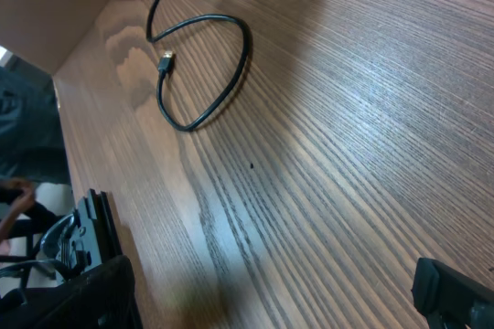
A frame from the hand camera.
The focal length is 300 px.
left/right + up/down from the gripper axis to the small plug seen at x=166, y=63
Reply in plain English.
Go 13.9 cm to the left and 3.3 cm up.
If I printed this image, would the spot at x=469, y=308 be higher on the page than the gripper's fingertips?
No.
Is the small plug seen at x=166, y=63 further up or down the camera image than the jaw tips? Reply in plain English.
In the camera image, the small plug seen at x=166, y=63 appears further up.
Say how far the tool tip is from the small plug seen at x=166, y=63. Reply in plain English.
Distance is 34.0 cm.
